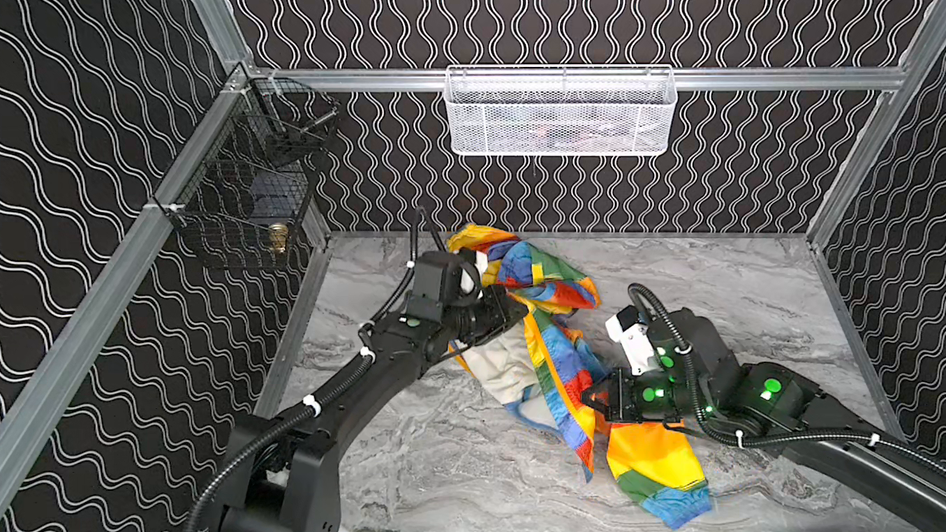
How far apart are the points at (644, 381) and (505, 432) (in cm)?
37.1
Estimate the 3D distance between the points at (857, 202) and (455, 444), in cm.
97.2
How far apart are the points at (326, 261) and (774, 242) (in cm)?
103.7
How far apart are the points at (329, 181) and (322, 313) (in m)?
0.298
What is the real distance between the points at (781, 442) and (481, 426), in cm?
56.1
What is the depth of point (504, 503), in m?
0.848
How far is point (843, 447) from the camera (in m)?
0.467
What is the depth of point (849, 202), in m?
1.152
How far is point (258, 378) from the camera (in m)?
1.015
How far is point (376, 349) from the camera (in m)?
0.588
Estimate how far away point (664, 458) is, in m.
0.836
